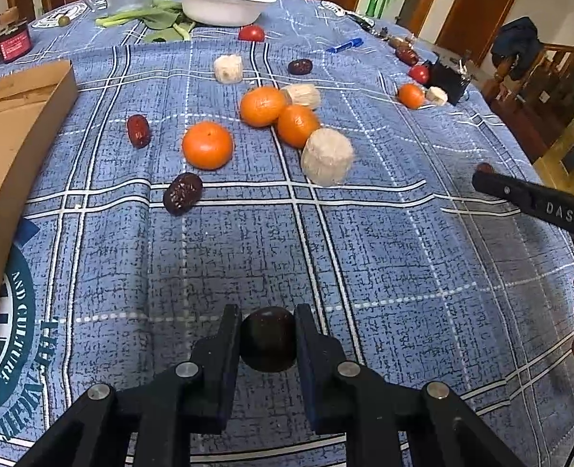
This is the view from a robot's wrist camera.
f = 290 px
The depth of point <103, 388> is 60 millimetres.
When point <90, 154> and point <132, 357> are compared by distance to the camera, the closer is point <132, 357>.
Of the pair point <96, 182> and point <236, 329>, the one farther out is point <96, 182>.
Point <244, 262> lies at roughly 158 millimetres from the camera.
The distance from the camera to point <165, 227> is 158 millimetres.
